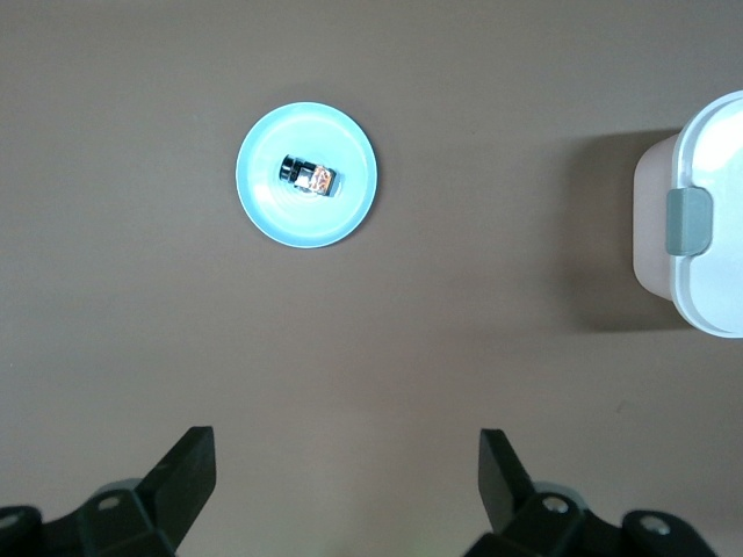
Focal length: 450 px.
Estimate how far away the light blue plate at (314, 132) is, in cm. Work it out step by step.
Actual size: about 18.7 cm
Edge pixels: (256, 225), (357, 124)
Size in the image = sqrt((357 - 256)^2 + (225 - 124)^2) = 143 px
Distance = focal length * actual size / size in the image = 450 * 18.7 / 143 = 58.8 cm
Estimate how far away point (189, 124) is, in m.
0.60
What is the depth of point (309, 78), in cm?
58.3
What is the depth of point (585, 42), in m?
0.56
